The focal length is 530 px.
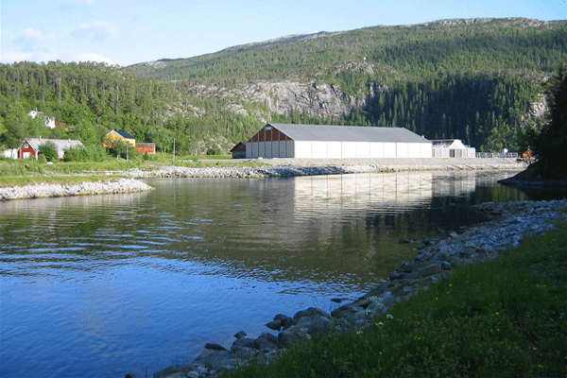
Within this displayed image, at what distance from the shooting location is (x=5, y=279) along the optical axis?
1432 centimetres

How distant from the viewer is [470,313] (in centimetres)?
770

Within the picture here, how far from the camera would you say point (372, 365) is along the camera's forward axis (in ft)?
20.0

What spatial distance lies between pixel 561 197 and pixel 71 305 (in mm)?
32678

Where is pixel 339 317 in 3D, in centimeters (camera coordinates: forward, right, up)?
(995, 105, -239)

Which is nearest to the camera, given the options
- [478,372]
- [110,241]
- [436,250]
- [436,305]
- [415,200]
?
[478,372]

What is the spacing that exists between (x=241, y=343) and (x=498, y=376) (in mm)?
4529

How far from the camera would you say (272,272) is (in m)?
15.0

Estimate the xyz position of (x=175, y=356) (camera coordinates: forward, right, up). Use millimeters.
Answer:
(9070, -1841, -2855)

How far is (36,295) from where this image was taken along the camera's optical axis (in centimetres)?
1277

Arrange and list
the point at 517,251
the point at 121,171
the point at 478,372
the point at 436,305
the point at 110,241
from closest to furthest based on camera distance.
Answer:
the point at 478,372, the point at 436,305, the point at 517,251, the point at 110,241, the point at 121,171

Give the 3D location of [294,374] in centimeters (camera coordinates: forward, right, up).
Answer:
(616, 13, -214)

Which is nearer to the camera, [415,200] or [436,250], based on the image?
[436,250]

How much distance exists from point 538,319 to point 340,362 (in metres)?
2.85

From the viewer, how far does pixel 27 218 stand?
26875 mm

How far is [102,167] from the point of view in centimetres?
6241

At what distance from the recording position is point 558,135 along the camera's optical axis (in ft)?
135

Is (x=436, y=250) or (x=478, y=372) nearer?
(x=478, y=372)

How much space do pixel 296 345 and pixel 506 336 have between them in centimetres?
272

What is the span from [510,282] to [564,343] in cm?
244

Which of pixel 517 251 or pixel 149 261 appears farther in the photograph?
pixel 149 261

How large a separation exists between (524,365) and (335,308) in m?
5.86

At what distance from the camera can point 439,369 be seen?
19.3 feet
